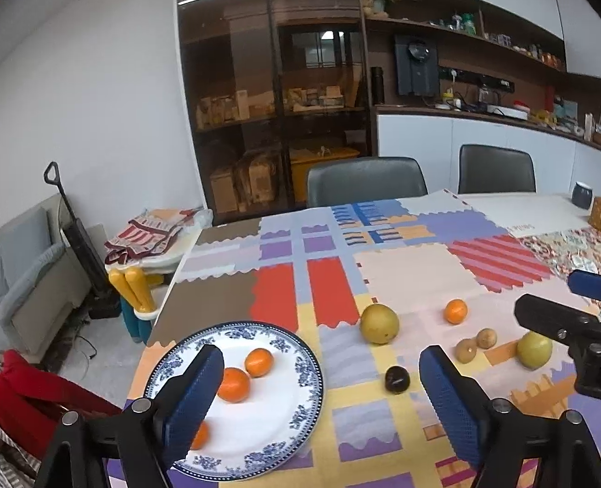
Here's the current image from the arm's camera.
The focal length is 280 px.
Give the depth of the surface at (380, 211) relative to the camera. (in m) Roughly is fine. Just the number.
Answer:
0.68
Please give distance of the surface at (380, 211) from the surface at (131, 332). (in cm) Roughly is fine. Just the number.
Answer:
143
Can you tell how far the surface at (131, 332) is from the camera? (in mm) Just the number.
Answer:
1317
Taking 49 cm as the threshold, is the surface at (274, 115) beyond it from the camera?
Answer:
Yes
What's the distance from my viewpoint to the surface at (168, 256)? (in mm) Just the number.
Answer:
1168
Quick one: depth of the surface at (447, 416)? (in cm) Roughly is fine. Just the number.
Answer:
7
